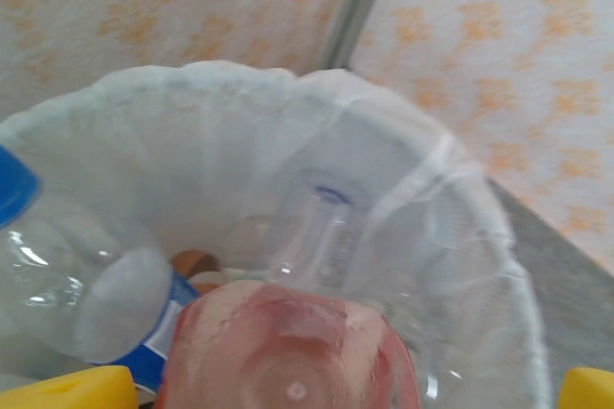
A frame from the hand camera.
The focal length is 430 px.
> In the image from the wrist camera, what shift lines the gripper up on the white bag at (249, 82)? Report lengths in inches. A rough figure will do.
2 in left, 2 in up
> does the gripper need to shift right to line up with the blue-labelled bottle at (77, 294)
Answer yes or no.
no
> what depth is the blue-labelled bottle at (77, 294) at
Report lengths in inches. A rough figure will do.
7 in
